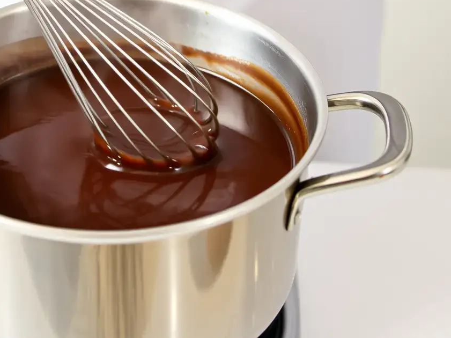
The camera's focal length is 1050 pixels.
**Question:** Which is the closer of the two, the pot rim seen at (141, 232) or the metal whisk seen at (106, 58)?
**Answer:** pot rim

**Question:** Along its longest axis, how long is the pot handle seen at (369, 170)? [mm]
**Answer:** 87

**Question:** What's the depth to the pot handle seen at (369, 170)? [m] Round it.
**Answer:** 0.54

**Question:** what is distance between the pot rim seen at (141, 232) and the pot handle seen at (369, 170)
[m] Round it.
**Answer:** 0.13

